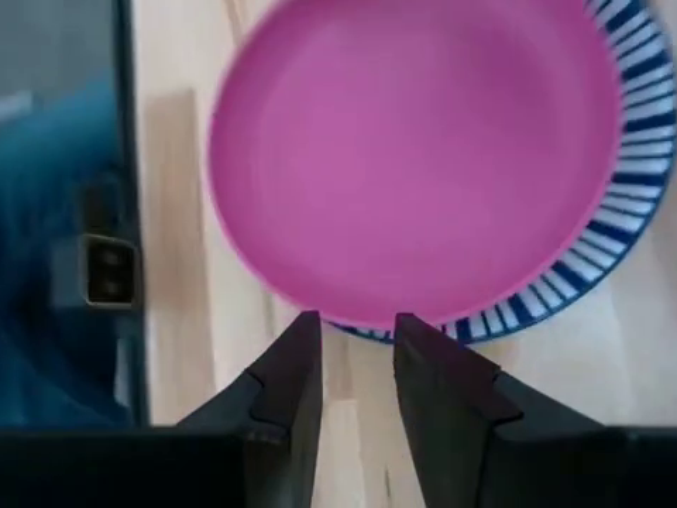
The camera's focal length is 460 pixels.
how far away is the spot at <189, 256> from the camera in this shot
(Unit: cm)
29.9

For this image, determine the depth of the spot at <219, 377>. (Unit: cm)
28.2

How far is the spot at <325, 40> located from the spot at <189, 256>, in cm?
15.7

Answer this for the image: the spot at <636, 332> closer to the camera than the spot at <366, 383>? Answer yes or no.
Yes.

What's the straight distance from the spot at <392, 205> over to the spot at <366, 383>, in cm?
9.8

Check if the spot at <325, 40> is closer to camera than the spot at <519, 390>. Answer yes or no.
No.

